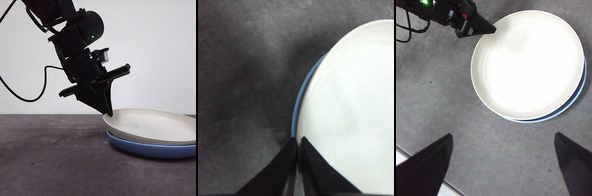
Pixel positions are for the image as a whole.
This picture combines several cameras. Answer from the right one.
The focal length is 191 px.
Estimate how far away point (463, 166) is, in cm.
35.7
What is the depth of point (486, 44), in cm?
40.6
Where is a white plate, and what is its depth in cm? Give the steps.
Location: (528, 64)
Opposite edges: (472, 82), (583, 51)
Apparent span = √((583 - 472)² + (82 - 51)²) = 115 px
Actual span ≈ 21.1 cm
Distance from the camera = focal length × actual span / apparent span = 191 × 21.1 / 115 = 35.0 cm
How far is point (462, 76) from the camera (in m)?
0.425
